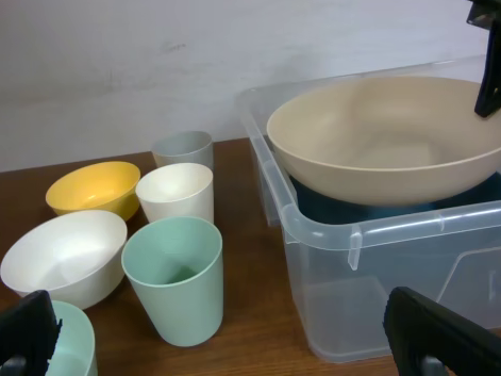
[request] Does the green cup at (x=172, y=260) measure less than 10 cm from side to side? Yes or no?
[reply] Yes.
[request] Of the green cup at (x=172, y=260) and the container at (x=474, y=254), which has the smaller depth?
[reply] The container.
